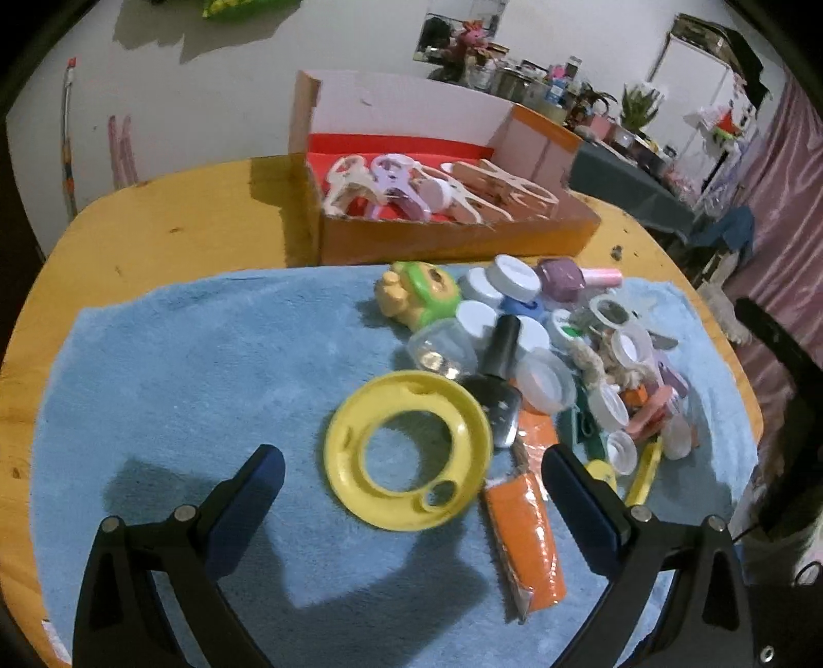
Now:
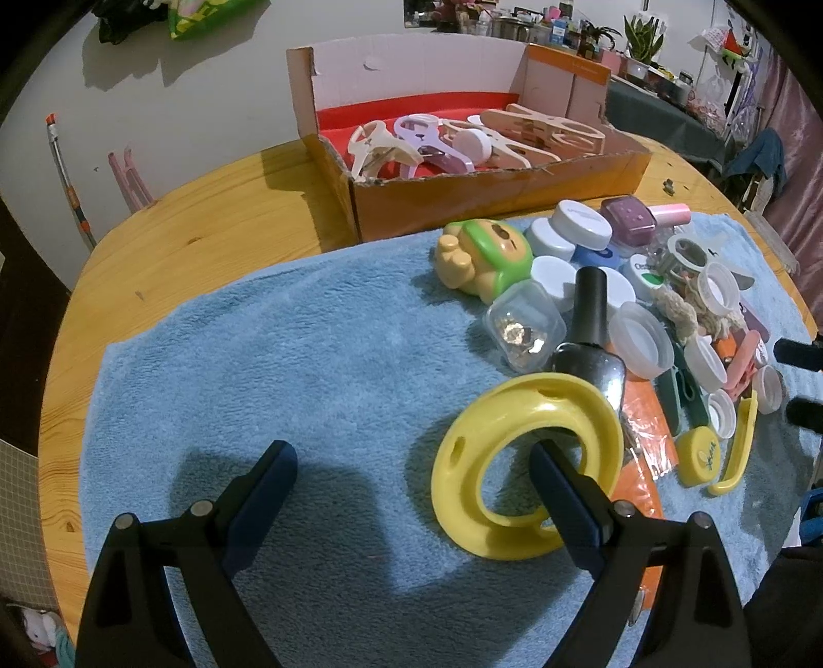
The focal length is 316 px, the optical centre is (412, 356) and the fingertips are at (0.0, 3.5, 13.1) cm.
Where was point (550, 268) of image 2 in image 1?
[475, 311]
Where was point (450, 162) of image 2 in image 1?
[412, 206]
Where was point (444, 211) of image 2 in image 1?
[396, 249]
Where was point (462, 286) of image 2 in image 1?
[395, 316]
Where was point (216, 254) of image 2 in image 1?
[194, 248]
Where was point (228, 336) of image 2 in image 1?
[195, 323]
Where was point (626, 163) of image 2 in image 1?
[570, 228]
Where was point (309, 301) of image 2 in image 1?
[267, 307]
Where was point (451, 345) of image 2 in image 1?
[376, 361]
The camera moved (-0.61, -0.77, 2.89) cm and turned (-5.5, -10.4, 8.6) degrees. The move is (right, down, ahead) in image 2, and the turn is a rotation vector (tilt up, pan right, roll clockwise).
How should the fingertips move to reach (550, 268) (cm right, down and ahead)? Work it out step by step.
Same point in image 1: (475, 311)
Lens distortion: too large to triangulate
Estimated depth ~ 14.8 cm
Right of the camera ~ 7.1 cm
Down from the camera ~ -4.6 cm
From the fingertips = (right, down, depth) - fingertips = (7.1, -4.6, 14.8) - (0.0, 3.5, 13.1) = (7.1, -8.1, 1.7) cm
Between the fingers? no
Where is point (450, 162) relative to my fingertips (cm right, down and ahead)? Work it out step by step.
Same point in image 1: (412, 206)
Lens distortion: too large to triangulate
Estimated depth ~ 19.0 cm
Right of the camera ~ 2.7 cm
Down from the camera ~ -13.7 cm
From the fingertips = (right, down, depth) - fingertips = (2.7, -13.7, 19.0) - (0.0, 3.5, 13.1) = (2.7, -17.2, 5.9) cm
Between the fingers? no
